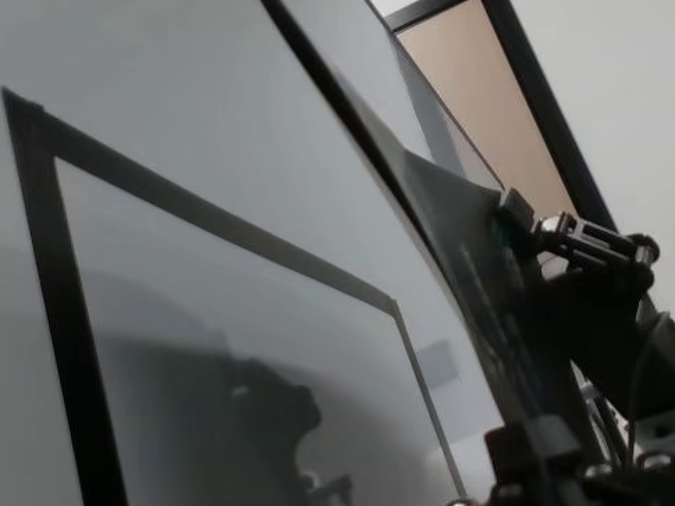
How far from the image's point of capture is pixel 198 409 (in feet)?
0.833

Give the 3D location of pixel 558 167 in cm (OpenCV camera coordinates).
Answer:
(43.4, -16.7, 165.9)

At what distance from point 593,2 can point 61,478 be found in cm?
173.6

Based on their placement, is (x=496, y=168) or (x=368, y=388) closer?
(x=368, y=388)

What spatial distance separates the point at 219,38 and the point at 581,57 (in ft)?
4.702

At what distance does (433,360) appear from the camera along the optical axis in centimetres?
54.5

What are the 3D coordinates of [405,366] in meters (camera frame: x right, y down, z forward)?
(0.039, 0.065, 0.479)

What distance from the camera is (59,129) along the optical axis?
0.252 meters

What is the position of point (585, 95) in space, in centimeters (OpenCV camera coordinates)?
(49.4, -31.4, 169.6)

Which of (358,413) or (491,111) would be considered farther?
(491,111)

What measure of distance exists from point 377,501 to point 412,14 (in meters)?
1.597

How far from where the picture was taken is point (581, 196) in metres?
1.633

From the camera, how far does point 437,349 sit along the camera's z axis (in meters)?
0.571

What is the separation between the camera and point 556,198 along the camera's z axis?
1.644 m

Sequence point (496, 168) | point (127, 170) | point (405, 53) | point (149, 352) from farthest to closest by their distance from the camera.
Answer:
1. point (496, 168)
2. point (405, 53)
3. point (127, 170)
4. point (149, 352)

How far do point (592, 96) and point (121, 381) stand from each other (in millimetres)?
1608

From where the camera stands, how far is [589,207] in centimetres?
162.5

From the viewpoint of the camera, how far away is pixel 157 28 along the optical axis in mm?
355

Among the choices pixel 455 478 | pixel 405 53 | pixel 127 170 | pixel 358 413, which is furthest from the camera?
pixel 405 53

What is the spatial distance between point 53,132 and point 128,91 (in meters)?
0.062

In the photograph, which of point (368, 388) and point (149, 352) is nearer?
point (149, 352)

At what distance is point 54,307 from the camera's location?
21.3 cm

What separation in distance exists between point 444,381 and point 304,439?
0.819ft
